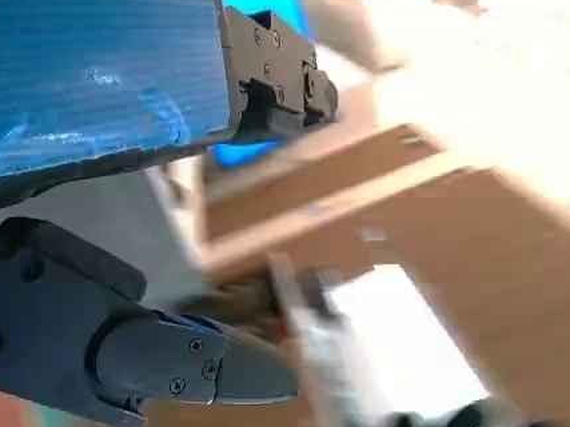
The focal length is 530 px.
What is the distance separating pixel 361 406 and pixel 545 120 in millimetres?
2376

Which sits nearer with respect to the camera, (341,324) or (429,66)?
(341,324)

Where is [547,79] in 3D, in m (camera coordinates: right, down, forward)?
(1.671, -0.851, 3.517)

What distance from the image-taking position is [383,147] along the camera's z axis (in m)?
4.669

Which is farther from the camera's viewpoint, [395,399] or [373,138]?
[373,138]

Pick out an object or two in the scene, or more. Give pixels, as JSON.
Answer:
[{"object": "blue tape", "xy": [46, 40]}]

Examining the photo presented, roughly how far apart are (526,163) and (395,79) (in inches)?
68.88

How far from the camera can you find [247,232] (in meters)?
4.051

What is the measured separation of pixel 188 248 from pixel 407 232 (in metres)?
2.638

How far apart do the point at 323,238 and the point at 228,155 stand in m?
2.404

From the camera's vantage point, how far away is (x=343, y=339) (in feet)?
9.298

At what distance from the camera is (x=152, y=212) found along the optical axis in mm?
982

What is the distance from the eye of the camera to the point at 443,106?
15.782 feet

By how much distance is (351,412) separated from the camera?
2412 millimetres

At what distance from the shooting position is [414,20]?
15.918ft

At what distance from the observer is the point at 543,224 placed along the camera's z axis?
3175mm

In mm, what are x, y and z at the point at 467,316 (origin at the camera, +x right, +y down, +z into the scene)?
(923, 527, 2701)
